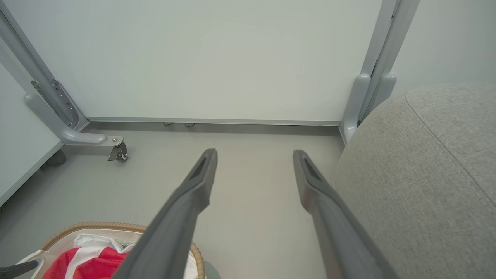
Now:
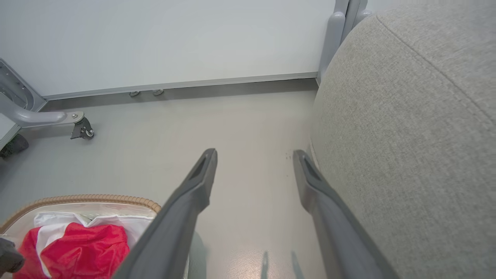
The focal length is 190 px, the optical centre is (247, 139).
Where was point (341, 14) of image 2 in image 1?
[367, 76]
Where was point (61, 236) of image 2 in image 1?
[96, 257]
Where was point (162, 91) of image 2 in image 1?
[193, 124]
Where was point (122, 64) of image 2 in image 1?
[164, 99]
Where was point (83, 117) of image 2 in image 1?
[122, 141]
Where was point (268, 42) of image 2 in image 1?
[297, 93]
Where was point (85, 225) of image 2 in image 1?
[119, 251]
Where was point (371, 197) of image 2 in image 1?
[399, 267]
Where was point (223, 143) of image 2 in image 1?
[246, 181]
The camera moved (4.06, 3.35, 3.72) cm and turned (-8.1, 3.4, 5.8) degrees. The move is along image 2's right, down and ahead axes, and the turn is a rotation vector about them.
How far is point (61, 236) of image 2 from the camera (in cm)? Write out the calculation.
Match in image 1: (96, 257)
Lens distortion: too large to triangulate
Depth ≈ 30.0 cm
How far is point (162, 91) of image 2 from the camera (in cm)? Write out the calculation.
Match in image 1: (193, 124)
Lens distortion: small
Corrected for the turn = (193, 124) rotated by (8.1, -3.4, -5.8) degrees = (177, 102)
Parallax in x = 177 - 162 = 15 px
Pixels from centre = 177 - 247 = -70 px
Depth = (focal length · move right - pixels from centre · move ahead) / parallax = (190 · 4.06 - (-70) · 3.72) / 15 = (771.4 - (-260.4)) / 15 = 1031.8 / 15 = 68.8 cm
